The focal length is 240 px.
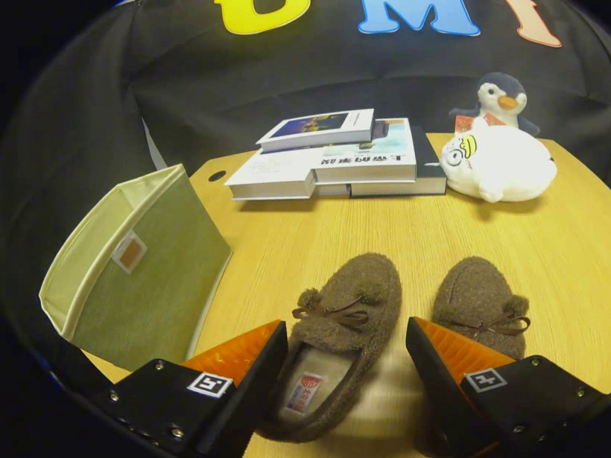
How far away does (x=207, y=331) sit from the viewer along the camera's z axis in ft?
0.892

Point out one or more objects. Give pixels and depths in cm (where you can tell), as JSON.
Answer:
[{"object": "storage box", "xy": [138, 272], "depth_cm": 20.4}, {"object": "white plush toy", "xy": [496, 164], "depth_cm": 24.8}, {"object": "penguin plush", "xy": [500, 100], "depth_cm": 26.4}, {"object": "wooden tabletop", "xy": [578, 264]}]

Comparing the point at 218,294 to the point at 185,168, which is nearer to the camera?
the point at 218,294

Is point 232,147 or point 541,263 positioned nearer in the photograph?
point 541,263

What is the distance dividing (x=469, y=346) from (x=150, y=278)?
280 millimetres

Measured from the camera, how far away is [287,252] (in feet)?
1.122

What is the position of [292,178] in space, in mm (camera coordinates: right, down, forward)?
(-21, -87, 363)

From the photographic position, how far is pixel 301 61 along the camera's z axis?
53.7cm

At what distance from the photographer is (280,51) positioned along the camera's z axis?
521mm

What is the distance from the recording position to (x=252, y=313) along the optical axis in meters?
0.279

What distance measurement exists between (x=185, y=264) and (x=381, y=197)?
30.4cm

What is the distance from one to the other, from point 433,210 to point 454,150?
11.9cm

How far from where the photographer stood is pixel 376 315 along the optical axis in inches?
6.59

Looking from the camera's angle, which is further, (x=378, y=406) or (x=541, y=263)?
(x=541, y=263)

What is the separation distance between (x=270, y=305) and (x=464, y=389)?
0.249 meters

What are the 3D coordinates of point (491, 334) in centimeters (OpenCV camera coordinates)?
(13.0, 9.1, 12.3)

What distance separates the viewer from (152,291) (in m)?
0.218

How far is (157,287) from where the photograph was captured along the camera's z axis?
0.227m
